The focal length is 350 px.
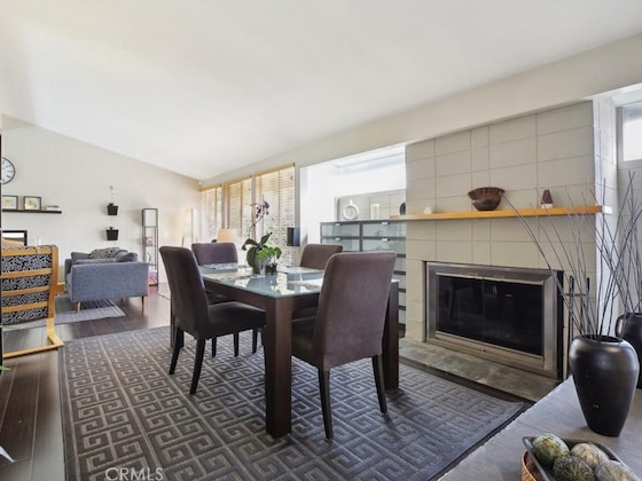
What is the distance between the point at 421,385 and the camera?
8.36ft

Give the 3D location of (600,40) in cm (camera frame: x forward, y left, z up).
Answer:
(234, -179, 129)

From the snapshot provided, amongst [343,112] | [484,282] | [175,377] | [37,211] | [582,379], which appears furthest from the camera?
[37,211]

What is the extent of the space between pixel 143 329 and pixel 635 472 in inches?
161

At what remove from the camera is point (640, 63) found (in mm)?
2263

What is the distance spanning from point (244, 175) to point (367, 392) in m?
4.81

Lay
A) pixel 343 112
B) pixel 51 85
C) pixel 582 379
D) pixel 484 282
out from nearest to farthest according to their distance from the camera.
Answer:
pixel 582 379, pixel 484 282, pixel 343 112, pixel 51 85

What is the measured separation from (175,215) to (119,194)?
1230 millimetres

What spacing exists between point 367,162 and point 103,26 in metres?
3.38

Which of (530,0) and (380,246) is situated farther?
(380,246)

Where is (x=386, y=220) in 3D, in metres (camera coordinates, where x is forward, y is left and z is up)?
(4.07, -0.75, 0.23)

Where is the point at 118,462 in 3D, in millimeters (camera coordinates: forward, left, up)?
(1615, 956, -1047)

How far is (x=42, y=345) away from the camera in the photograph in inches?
129

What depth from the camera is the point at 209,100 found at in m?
4.07

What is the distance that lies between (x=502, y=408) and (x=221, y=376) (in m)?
1.91

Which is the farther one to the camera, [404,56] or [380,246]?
[380,246]

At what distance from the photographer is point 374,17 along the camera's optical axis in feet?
7.73

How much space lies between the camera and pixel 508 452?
103 centimetres

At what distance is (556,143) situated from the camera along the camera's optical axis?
2686 mm

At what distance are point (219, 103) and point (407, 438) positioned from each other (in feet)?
12.6

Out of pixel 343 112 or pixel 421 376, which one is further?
pixel 343 112

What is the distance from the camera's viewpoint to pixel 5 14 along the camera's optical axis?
320 centimetres

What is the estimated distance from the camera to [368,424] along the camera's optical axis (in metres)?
2.00
